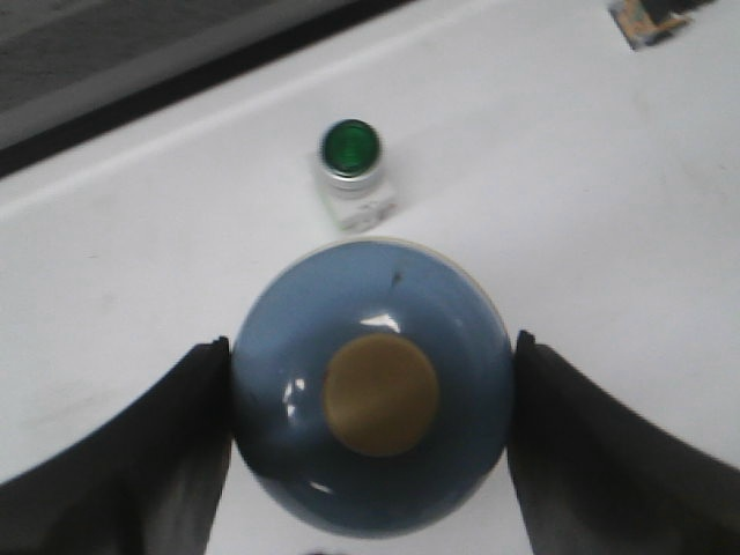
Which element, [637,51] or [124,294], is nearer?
[124,294]

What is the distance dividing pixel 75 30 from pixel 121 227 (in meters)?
0.104

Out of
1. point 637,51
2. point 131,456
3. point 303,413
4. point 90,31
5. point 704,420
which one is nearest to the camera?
point 131,456

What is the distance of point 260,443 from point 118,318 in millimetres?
211

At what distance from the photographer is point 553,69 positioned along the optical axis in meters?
0.333

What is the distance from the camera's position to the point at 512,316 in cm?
29.4

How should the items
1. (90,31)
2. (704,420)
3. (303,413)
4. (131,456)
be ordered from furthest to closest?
1. (704,420)
2. (90,31)
3. (303,413)
4. (131,456)

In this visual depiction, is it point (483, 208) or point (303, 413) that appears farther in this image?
point (483, 208)

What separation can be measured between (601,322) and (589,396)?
8.71 inches

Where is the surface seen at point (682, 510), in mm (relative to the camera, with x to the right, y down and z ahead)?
(35, 29, 63)

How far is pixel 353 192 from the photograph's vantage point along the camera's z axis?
24.4 centimetres

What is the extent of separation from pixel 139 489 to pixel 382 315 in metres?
0.046

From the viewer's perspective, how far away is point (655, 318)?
29.7cm

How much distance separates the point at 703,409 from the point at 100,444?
29.6 cm

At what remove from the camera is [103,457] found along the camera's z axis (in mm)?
74

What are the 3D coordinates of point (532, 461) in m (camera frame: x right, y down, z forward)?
(0.029, 0.038, 0.104)

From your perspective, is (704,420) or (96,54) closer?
(96,54)

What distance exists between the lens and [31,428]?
269 millimetres

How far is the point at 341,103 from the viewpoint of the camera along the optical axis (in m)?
0.321

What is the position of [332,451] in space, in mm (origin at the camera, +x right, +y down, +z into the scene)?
(-7, 34, 97)

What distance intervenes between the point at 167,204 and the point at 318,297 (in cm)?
22.2

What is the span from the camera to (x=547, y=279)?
300 millimetres

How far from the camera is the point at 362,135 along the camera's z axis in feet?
0.747
